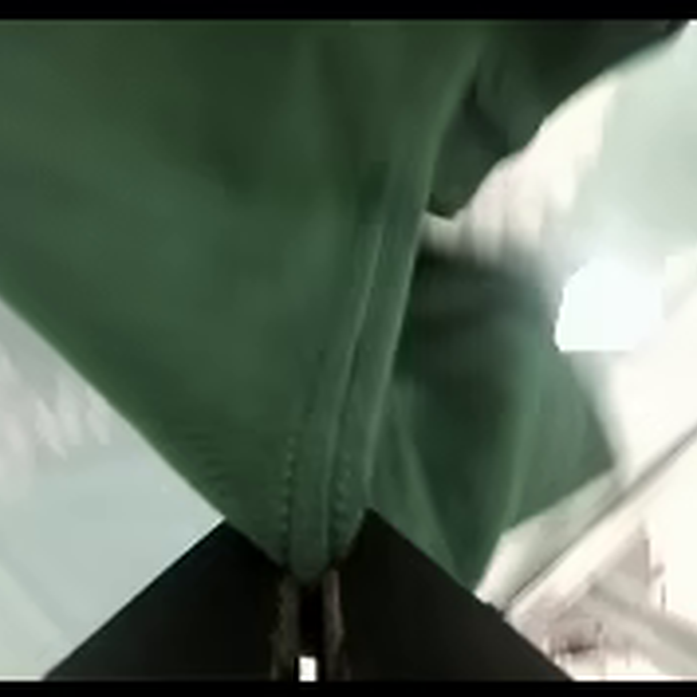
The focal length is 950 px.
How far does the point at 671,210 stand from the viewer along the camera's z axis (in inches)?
16.23

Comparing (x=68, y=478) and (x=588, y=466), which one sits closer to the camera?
(x=68, y=478)

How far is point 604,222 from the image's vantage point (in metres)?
0.397

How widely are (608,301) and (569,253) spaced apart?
0.031 meters

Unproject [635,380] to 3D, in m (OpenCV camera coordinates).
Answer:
(0.127, 0.014, 0.423)

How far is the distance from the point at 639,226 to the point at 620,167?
0.092 ft

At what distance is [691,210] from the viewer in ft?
1.369

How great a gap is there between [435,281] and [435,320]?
15 mm

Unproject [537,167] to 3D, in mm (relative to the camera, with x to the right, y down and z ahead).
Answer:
(74, -71, 377)

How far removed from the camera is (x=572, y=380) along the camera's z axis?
405 millimetres

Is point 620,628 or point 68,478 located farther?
point 620,628

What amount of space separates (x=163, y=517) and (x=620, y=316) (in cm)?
21.2

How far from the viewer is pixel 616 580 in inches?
16.77

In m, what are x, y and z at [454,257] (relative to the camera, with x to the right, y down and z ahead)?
(0.041, -0.035, 0.369)

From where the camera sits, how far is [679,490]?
44.0cm

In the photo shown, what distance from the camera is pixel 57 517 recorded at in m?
0.321

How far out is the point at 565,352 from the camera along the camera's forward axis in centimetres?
40.1

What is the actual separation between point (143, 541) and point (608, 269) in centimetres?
22.1

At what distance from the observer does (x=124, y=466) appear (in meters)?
0.327

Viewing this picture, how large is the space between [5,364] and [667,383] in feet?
0.937
